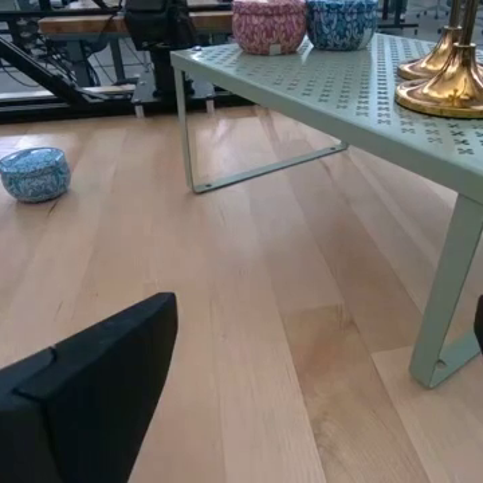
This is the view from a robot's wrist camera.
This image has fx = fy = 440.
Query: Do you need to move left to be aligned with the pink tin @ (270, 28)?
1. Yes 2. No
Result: 1
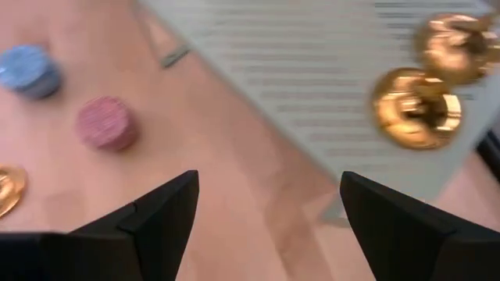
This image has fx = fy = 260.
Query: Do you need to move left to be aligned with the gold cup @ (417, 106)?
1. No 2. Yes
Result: 1
